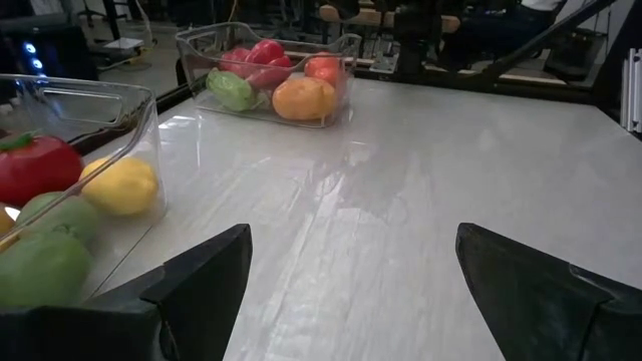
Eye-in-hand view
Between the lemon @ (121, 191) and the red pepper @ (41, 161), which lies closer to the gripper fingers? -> the lemon
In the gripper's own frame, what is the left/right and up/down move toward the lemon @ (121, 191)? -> 174 mm left and 39 mm down
